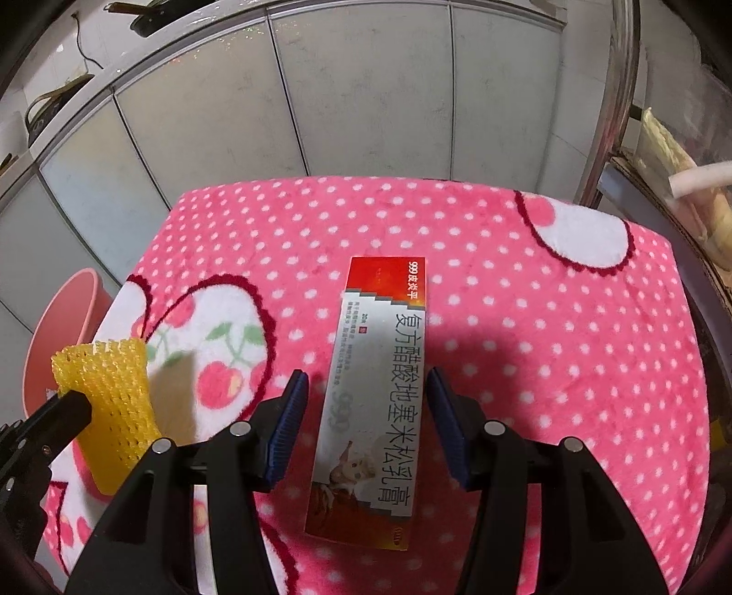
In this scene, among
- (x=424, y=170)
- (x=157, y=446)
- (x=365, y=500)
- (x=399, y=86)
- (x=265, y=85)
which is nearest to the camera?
(x=157, y=446)

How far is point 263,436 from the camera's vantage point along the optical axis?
0.074 meters

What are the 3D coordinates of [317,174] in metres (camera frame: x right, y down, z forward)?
(-0.128, -0.329, 0.662)

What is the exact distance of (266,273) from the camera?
0.183 m

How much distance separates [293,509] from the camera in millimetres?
101

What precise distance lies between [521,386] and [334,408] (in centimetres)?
9.3

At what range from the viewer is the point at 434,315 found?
5.99 inches

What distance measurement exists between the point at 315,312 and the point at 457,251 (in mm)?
98

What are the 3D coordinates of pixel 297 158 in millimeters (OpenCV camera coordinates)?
(-170, -354, 611)

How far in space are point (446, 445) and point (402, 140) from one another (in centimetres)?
71.5

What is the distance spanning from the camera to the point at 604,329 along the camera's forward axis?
0.130m

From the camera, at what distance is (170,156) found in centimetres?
49.5

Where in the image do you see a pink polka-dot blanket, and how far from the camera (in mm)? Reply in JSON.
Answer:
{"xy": [526, 320], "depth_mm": 143}

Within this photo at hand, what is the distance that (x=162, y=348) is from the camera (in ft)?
0.517

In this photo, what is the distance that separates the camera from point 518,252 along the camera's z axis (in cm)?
16.8

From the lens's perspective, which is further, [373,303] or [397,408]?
[373,303]

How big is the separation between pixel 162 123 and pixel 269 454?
729 mm

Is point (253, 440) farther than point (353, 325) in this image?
No
